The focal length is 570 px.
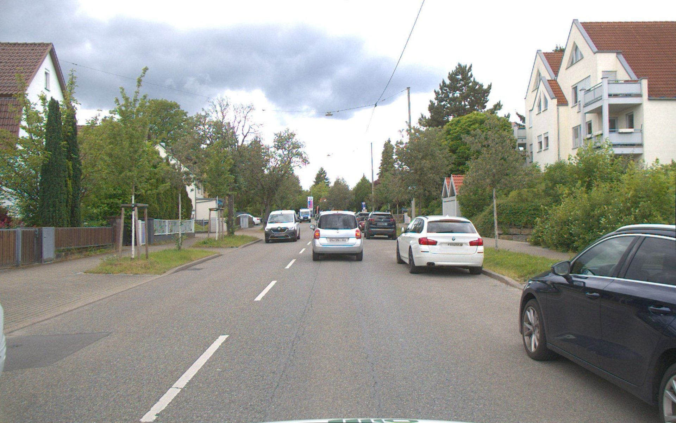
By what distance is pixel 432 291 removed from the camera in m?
11.5

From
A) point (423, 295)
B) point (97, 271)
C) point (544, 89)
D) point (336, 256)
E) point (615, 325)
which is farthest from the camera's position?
point (544, 89)

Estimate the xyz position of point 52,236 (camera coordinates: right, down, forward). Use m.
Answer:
(-9.39, 0.87, 18.35)

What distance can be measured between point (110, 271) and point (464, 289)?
32.4 ft

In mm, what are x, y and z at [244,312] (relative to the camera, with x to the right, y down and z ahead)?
(-1588, 1594, 9121)

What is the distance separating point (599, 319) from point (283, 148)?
47950mm

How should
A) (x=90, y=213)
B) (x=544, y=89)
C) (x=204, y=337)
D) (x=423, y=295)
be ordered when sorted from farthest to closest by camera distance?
(x=544, y=89) → (x=90, y=213) → (x=423, y=295) → (x=204, y=337)

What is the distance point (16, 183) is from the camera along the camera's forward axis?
839 inches

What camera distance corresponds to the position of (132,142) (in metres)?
16.7

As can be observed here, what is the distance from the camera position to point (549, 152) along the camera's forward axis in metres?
40.7

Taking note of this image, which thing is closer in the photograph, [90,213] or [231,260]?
[231,260]

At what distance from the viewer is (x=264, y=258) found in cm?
2090

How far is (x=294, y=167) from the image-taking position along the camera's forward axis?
5133cm

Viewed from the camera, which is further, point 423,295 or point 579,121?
point 579,121

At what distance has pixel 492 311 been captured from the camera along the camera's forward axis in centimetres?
915

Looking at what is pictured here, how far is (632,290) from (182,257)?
1640 centimetres

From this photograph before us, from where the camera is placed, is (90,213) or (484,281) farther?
(90,213)

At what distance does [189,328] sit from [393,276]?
6.98 metres

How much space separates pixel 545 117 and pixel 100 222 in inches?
1236

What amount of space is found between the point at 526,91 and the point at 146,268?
39136mm

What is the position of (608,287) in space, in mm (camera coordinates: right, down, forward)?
(2157, 616, 4619)

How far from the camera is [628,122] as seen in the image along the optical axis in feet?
112

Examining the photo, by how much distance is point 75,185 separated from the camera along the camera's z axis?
2108 centimetres
